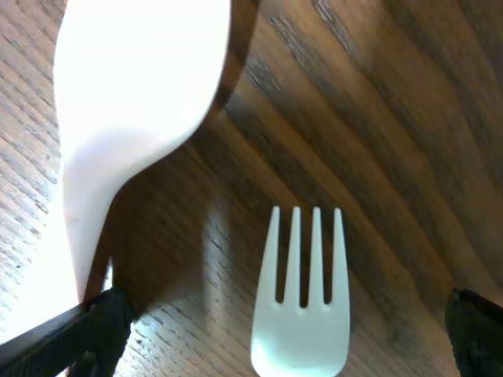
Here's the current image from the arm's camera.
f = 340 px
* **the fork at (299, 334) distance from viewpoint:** 9.0 cm
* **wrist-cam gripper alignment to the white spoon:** left: 2.9 cm, then up: 6.8 cm
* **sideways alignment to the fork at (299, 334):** right: 0.5 cm
